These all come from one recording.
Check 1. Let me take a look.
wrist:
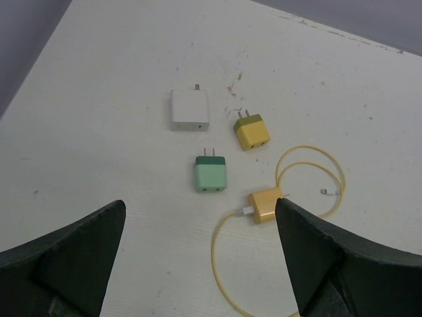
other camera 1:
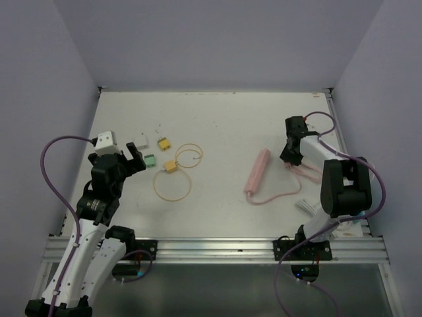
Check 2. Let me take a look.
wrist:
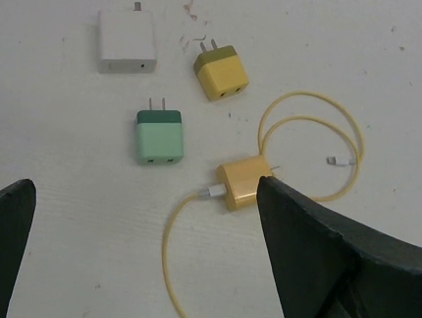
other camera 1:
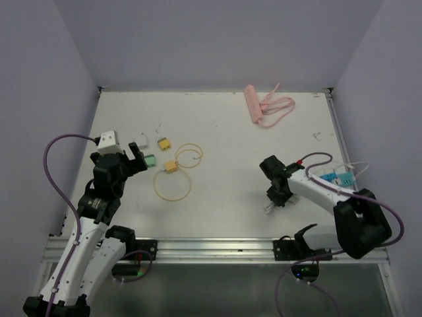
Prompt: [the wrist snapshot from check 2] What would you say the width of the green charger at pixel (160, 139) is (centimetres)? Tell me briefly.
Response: The breadth of the green charger at pixel (160, 139) is about 4 cm.

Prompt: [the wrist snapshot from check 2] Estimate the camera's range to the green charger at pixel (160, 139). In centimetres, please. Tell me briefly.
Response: The green charger at pixel (160, 139) lies at roughly 34 cm from the camera.

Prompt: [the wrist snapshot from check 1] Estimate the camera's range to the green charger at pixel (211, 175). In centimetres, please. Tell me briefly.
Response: From the lens, the green charger at pixel (211, 175) is about 34 cm away.

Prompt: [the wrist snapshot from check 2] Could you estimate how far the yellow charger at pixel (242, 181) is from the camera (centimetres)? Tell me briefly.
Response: The camera sees the yellow charger at pixel (242, 181) at a depth of 34 cm.

